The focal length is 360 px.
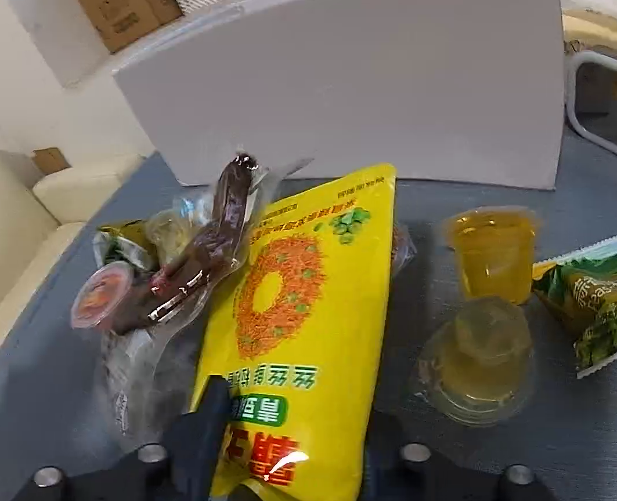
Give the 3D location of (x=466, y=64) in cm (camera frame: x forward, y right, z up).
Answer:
(14.2, 7.6, 9.1)

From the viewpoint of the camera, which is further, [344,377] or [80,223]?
[80,223]

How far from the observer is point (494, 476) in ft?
0.210

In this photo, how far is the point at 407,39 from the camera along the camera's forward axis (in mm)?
144

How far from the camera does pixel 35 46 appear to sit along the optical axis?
585 millimetres

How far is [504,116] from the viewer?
0.506ft

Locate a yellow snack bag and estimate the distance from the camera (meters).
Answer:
(305, 311), 0.106 meters

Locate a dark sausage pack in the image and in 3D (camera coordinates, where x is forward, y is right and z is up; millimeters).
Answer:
[217,236], at (143, -37, 6)

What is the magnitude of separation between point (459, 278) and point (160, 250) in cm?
14.8

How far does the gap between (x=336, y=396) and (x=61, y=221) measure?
134.6 centimetres

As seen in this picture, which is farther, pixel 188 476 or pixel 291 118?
pixel 291 118

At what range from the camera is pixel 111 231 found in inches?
8.06

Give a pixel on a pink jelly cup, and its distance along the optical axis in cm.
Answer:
(101, 300), 16.8 cm

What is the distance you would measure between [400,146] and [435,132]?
0.023 m

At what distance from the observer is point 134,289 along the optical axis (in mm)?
153

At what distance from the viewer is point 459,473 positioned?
0.215 ft

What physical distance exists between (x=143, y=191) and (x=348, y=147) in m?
0.214

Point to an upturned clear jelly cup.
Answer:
(479, 369)

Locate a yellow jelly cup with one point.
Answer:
(493,253)

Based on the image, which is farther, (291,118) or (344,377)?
(291,118)

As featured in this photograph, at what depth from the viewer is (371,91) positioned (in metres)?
0.174

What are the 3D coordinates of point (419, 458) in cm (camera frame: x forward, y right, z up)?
(7.1, 2.7, -4.8)
